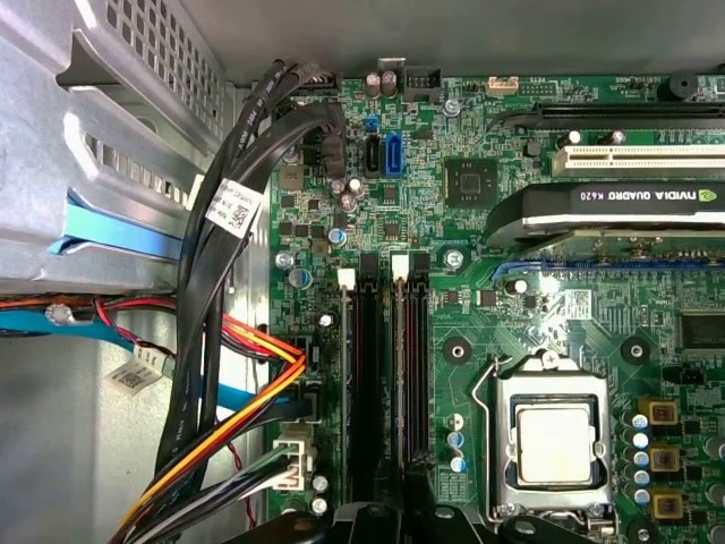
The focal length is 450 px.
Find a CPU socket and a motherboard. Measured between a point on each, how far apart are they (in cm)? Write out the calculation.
CPU socket: at (552, 464), depth: about 18.0 cm
Motherboard: at (500, 297), depth: about 19.0 cm
Gap across the image: about 6.9 cm
Depth gap = 19.0 - 18.0 = 1.0 cm
Total distance = sqrt(gap across the image^2 + depth gap^2) = sqrt(6.9^2 + 1.0^2) = 7.0 cm
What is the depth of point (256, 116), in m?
0.143
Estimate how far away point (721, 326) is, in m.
0.185
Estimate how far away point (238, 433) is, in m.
0.144
